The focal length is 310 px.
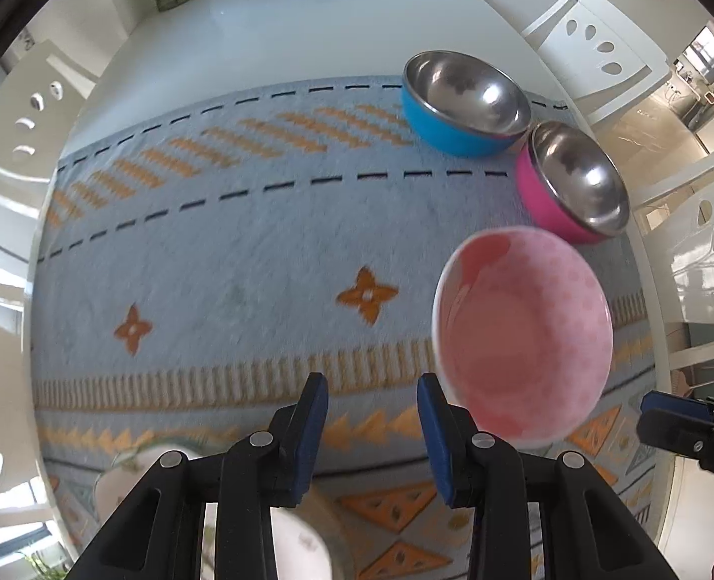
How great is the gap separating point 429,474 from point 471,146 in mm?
255

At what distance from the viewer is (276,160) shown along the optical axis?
0.812 ft

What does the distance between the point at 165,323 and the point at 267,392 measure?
9.9cm

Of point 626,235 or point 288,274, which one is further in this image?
point 626,235

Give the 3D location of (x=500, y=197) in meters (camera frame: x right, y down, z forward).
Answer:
(0.130, -0.086, 0.250)

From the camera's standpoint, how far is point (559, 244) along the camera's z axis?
0.175 meters

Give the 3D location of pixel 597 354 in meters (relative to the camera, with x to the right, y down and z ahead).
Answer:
(0.166, 0.043, 0.162)

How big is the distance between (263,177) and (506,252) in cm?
20.1

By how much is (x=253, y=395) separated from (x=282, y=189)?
0.162 m

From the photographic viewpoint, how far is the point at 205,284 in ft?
0.712

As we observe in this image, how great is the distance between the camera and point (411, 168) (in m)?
0.251

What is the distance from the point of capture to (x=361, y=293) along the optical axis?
0.221 meters

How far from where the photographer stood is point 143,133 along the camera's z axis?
0.836ft

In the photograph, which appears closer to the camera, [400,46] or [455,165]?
[455,165]

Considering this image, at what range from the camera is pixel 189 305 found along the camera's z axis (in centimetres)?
21.2

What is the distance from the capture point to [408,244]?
233 millimetres

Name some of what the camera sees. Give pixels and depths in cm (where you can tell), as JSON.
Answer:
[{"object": "pink bowl", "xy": [523, 339], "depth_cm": 21.2}, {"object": "patterned mat", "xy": [222, 248], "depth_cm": 22.5}, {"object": "magenta steel-lined bowl", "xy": [573, 189], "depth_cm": 23.1}, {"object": "white round table", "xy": [272, 29]}, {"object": "stacked white flowered plates", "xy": [302, 544], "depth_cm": 13.7}, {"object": "blue steel-lined bowl", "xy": [463, 103], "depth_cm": 24.2}]

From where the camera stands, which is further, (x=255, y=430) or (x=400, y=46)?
(x=400, y=46)
